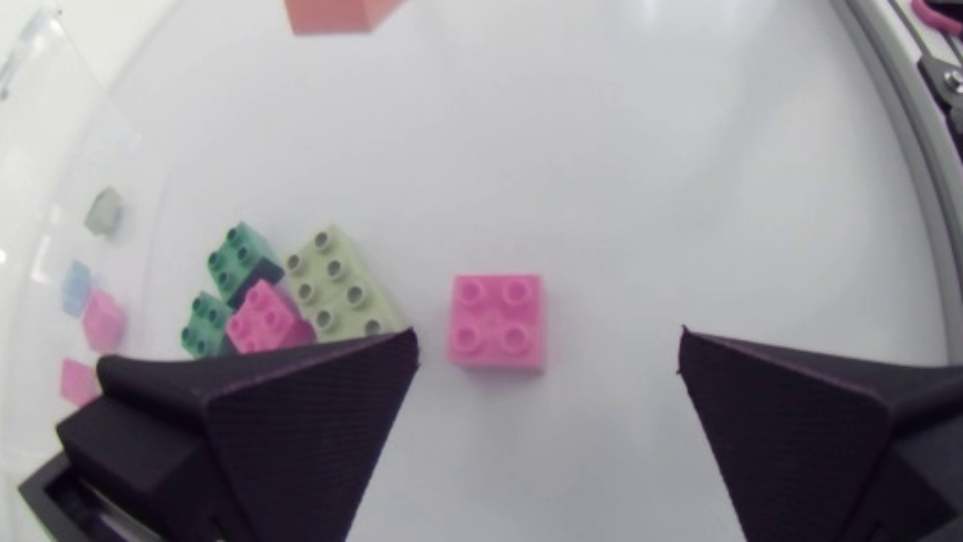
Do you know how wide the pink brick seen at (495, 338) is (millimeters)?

32 mm

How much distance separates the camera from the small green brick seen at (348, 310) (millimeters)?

146 mm

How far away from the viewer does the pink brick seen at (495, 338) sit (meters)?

0.137 m

